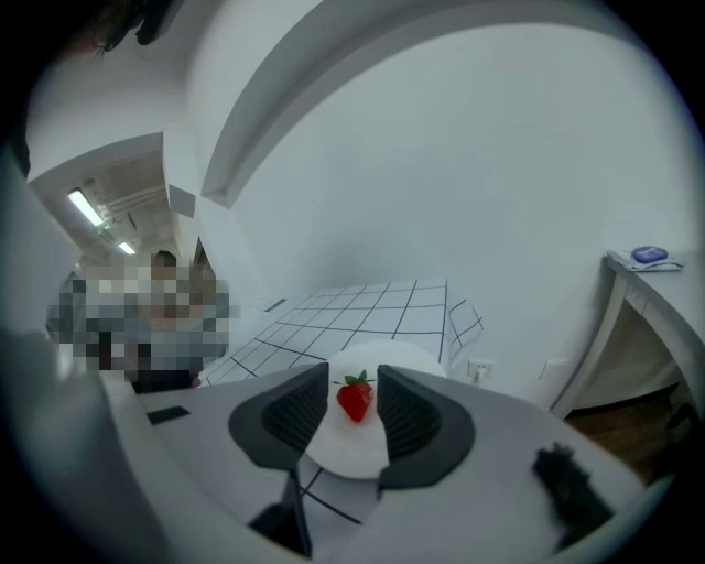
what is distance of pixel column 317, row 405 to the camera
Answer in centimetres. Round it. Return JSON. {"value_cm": 9}
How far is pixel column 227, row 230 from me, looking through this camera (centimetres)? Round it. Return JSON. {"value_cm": 87}
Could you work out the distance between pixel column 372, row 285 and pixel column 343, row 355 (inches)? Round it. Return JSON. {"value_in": 10}
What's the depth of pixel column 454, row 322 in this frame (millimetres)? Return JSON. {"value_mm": 334}
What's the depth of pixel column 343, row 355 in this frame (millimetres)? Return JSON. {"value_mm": 216}
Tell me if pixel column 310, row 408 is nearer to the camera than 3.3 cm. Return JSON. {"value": false}
